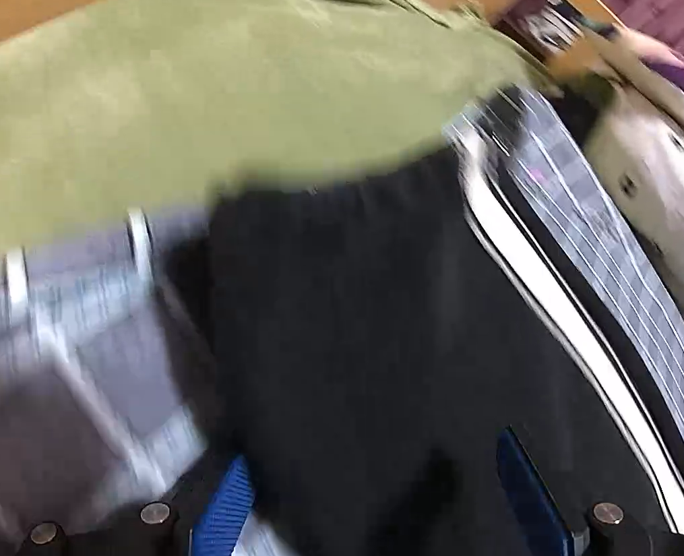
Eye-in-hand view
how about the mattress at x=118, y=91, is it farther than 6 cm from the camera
Yes.

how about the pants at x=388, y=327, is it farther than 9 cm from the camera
Yes.

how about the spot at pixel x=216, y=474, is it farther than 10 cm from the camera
No.

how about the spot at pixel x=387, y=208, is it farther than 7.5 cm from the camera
Yes.

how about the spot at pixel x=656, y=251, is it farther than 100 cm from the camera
No.

